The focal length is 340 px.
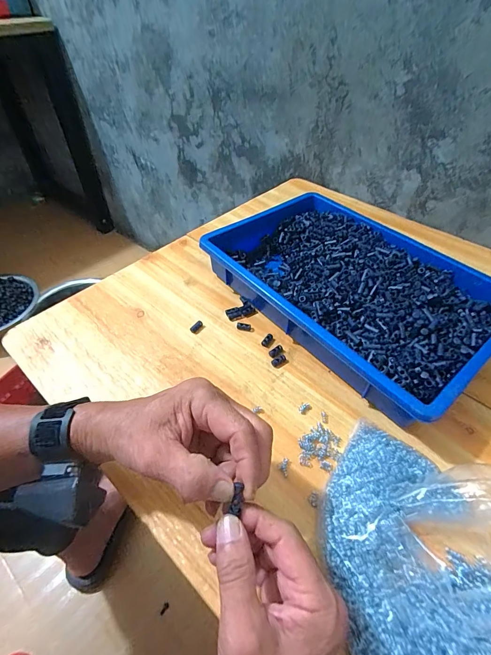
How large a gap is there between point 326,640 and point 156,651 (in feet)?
2.095

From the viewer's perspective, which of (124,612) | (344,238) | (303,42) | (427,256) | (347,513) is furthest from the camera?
(124,612)

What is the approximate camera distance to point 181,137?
0.953m

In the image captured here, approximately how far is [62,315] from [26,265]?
150.8 centimetres

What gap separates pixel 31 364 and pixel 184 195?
0.835 metres

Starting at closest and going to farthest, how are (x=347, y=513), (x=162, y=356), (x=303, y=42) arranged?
(x=347, y=513)
(x=162, y=356)
(x=303, y=42)

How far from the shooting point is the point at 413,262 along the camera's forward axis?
0.452 metres

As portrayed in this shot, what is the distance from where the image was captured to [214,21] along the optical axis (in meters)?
0.682

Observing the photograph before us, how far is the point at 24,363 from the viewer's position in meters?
0.420

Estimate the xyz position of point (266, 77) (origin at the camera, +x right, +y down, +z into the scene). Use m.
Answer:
(0.043, -0.500, 0.678)

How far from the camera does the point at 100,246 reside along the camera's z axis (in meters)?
1.648

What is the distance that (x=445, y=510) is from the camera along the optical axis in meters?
0.293

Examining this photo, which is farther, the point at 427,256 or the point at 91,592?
the point at 91,592

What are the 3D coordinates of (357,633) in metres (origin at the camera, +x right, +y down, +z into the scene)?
(0.078, 0.212, 0.235)

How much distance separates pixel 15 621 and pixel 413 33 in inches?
47.66

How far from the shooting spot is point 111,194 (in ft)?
4.716

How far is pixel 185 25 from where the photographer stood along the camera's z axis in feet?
2.449

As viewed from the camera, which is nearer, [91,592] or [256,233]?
[256,233]

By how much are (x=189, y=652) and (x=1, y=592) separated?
0.401 metres

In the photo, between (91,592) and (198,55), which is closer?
(91,592)

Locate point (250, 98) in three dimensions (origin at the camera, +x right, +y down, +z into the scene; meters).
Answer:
(0.012, -0.488, 0.724)

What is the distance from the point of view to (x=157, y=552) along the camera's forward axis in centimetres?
71.2

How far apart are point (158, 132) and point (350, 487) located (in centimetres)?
107.9
